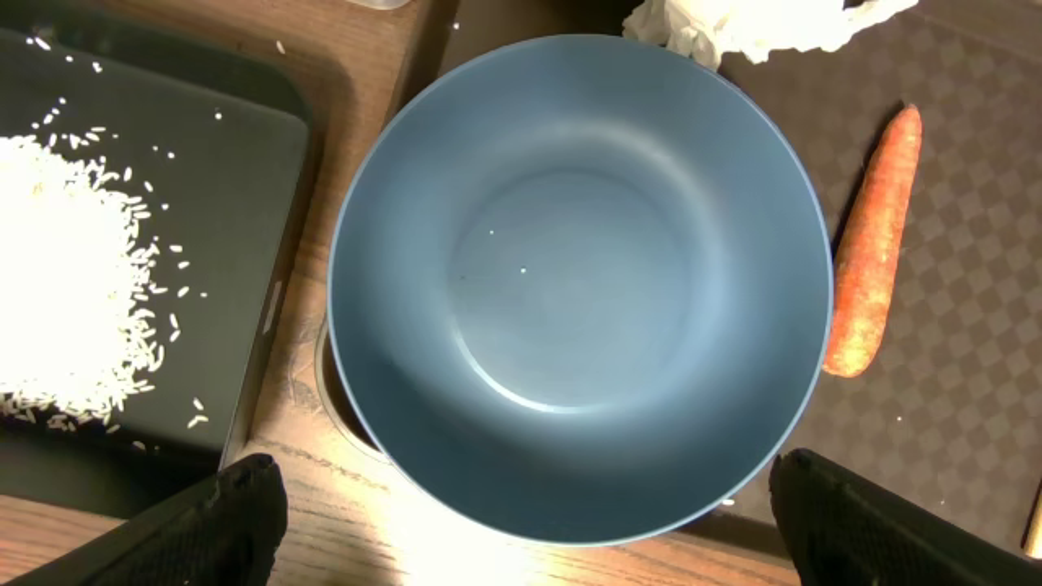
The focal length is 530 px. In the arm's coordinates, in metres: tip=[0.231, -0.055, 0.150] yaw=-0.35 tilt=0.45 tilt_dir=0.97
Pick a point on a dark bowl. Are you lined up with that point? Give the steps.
Dark bowl: pixel (580, 266)
Spot straight below the gripper: (484, 357)
Gap right in the image ≈ 0.045 m
Gap up in the image ≈ 0.044 m
Image right, in the arm's axes = (cos(yaw), sin(yaw)) = (cos(-0.35), sin(-0.35)) = (0.939, -0.343)
Image up, in the arm's axes = (-sin(yaw), cos(yaw)) = (0.343, 0.939)
Move = gap right × image right + gap up × image up = 0.045 × (0.939, -0.343) + 0.044 × (0.343, 0.939) = (0.057, 0.026) m
New position = tip + move = (0.231, -0.055) + (0.057, 0.026) = (0.288, -0.029) m
Length of the move = √(0.057² + 0.026²) = 0.063 m
Lined up (within 0.02 m)? 0.063 ≥ 0.02, so no
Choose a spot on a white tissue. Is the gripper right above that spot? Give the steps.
White tissue: pixel (704, 30)
Spot straight below the gripper: (484, 357)
Gap right in the image ≈ 0.096 m
Gap up in the image ≈ 0.149 m
Image right, in the arm's axes = (cos(yaw), sin(yaw)) = (cos(-0.35), sin(-0.35)) = (0.939, -0.343)
Image up, in the arm's axes = (-sin(yaw), cos(yaw)) = (0.343, 0.939)
Move = gap right × image right + gap up × image up = 0.096 × (0.939, -0.343) + 0.149 × (0.343, 0.939) = (0.141, 0.107) m
New position = tip + move = (0.231, -0.055) + (0.141, 0.107) = (0.372, 0.052) m
Length of the move = √(0.141² + 0.107²) = 0.177 m
Lined up (within 0.02 m)? 0.177 ≥ 0.02, so no
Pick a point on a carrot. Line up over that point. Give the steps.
Carrot: pixel (870, 246)
Spot straight below the gripper: (484, 357)
Gap right in the image ≈ 0.177 m
Gap up in the image ≈ 0.053 m
Image right, in the arm's axes = (cos(yaw), sin(yaw)) = (cos(-0.35), sin(-0.35)) = (0.939, -0.343)
Image up, in the arm's axes = (-sin(yaw), cos(yaw)) = (0.343, 0.939)
Move = gap right × image right + gap up × image up = 0.177 × (0.939, -0.343) + 0.053 × (0.343, 0.939) = (0.184, -0.011) m
New position = tip + move = (0.231, -0.055) + (0.184, -0.011) = (0.415, -0.066) m
Length of the move = √(0.184² + (-0.011)²) = 0.184 m
Lined up before the move (within 0.02 m)? 0.184 ≥ 0.02, so no
